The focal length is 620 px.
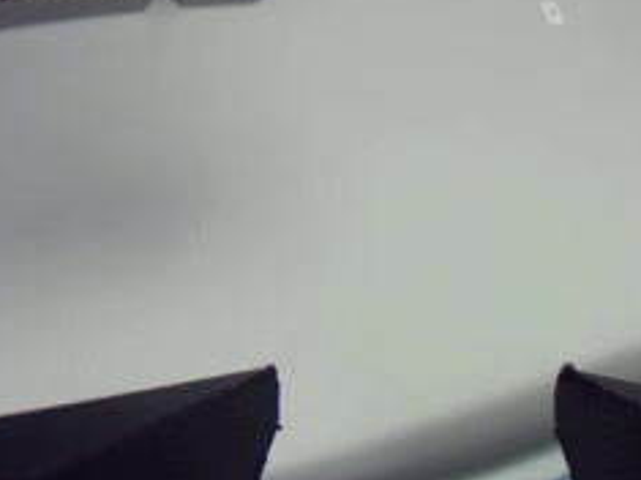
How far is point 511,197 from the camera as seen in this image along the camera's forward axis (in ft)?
1.089

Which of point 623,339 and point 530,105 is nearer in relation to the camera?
point 623,339

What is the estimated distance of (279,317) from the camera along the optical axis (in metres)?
0.270

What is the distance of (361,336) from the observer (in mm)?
280

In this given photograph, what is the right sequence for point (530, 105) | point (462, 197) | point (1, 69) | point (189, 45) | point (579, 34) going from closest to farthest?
1. point (1, 69)
2. point (189, 45)
3. point (462, 197)
4. point (530, 105)
5. point (579, 34)

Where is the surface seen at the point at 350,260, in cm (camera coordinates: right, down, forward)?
(1.4, 1.0, 28.9)

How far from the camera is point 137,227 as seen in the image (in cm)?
26.1

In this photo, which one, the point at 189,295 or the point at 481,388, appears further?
the point at 481,388

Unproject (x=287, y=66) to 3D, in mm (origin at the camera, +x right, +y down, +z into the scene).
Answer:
(-18, -88, 311)

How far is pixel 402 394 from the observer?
27.8cm

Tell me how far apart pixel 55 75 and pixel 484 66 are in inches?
9.55

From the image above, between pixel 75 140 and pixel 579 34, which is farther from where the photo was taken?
pixel 579 34

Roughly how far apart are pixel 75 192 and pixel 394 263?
0.152 meters

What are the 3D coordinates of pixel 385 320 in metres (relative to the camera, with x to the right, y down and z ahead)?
(0.030, 0.038, 0.286)

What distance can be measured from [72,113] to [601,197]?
0.998 ft

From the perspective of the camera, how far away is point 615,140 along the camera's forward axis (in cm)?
37.7

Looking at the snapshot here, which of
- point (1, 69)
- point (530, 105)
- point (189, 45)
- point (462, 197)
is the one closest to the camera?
point (1, 69)

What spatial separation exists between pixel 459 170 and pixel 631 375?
15.8cm

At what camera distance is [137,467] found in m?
0.068

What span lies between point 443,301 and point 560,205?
0.341 ft

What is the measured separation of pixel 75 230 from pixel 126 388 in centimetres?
6.9

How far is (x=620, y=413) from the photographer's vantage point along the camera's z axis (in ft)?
0.259

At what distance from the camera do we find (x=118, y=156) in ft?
0.878
